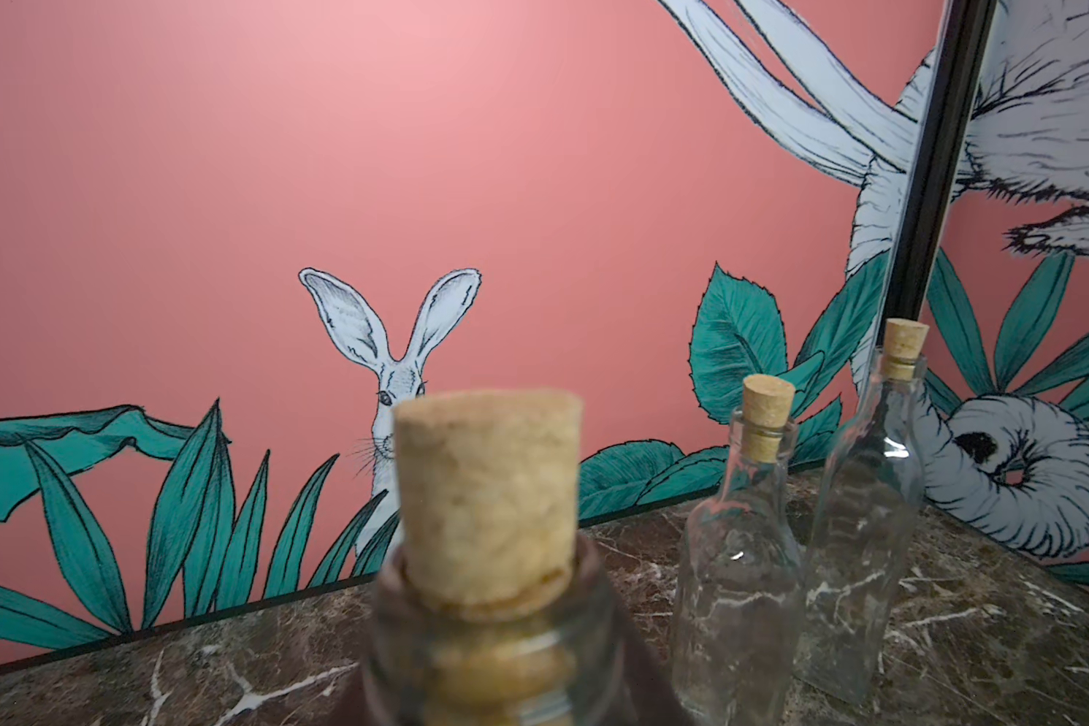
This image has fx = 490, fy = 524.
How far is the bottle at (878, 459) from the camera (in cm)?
35.3
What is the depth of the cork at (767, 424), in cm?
22.2
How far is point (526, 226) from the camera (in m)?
0.489
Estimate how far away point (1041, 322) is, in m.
0.547
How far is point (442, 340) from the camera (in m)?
0.488
